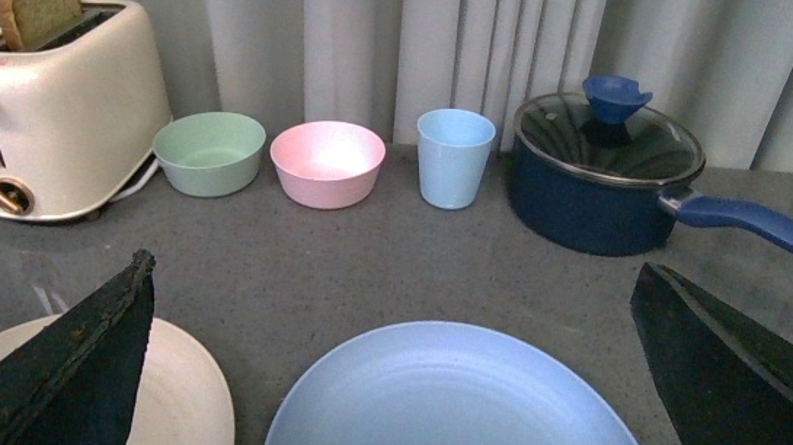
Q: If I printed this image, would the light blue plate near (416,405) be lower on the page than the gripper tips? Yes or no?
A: Yes.
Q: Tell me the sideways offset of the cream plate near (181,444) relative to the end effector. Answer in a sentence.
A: Centering the tool tip on the cream plate near (181,444) calls for a sideways translation of 10.6 centimeters left.
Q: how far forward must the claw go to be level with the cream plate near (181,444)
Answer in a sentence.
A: For the fingertips to be even with the cream plate near (181,444), the arm must advance 13.9 centimeters.
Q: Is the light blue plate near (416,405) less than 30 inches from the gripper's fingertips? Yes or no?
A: Yes.
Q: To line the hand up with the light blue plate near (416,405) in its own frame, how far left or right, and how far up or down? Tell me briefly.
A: The gripper should go 4.2 centimeters right and 27.2 centimeters down.
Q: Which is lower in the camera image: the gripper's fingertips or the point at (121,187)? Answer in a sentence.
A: The gripper's fingertips are lower in the camera image.
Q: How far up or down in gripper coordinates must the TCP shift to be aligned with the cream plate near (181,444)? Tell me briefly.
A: You'd move 26.3 centimeters down.
